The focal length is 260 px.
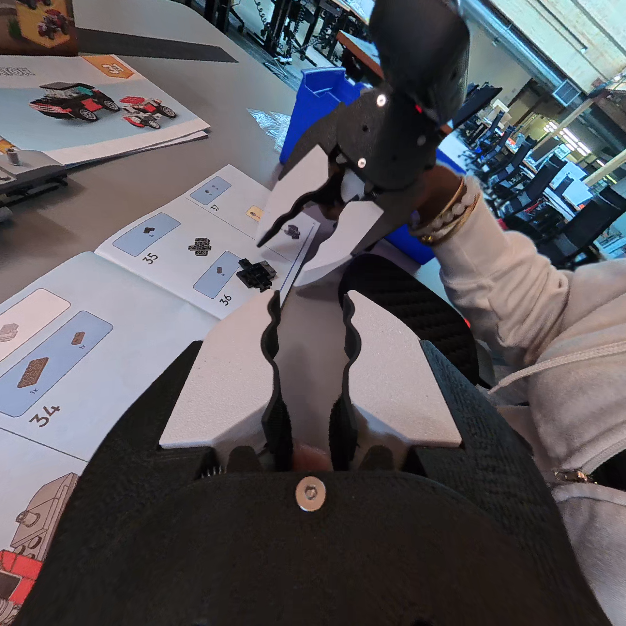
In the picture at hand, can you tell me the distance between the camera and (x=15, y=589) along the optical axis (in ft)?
0.305

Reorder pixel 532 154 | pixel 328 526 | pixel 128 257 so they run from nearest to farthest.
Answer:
pixel 328 526
pixel 128 257
pixel 532 154

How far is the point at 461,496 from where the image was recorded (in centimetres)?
4.9

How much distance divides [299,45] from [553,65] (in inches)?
177.04

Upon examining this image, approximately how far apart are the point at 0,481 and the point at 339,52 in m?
6.686

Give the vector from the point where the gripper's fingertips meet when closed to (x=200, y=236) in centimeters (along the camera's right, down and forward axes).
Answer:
(-9.6, -5.6, 8.0)

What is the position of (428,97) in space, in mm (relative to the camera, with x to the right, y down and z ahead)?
(57, -105, 128)

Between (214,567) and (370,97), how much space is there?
0.247 metres

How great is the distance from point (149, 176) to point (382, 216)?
20.9 centimetres

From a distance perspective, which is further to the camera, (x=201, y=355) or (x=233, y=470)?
(x=201, y=355)

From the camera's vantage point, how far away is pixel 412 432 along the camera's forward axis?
0.064m

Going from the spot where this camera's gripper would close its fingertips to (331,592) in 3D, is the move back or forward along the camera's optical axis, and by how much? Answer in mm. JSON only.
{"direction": "back", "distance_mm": 105}

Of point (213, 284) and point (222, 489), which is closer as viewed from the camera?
point (222, 489)

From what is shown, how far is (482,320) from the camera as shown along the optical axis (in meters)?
0.315

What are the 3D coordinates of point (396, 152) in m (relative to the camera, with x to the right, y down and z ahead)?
(0.060, -0.115, 0.188)

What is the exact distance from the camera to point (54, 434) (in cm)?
11.9

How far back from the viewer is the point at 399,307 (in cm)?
27.8

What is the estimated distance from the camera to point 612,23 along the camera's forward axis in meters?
3.802

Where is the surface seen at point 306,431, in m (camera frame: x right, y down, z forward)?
(-0.004, 0.079, 0.176)

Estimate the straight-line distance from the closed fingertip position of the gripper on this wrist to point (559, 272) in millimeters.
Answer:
319

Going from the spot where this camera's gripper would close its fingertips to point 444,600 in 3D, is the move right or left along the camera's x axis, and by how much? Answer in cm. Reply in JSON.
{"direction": "right", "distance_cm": 2.0}

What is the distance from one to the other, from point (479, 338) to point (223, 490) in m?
0.376

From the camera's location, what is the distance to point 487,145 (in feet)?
15.729

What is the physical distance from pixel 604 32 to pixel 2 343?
7.319 meters

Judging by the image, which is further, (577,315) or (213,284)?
(577,315)

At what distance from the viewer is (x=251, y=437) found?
68mm

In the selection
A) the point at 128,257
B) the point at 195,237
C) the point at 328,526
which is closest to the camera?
the point at 328,526
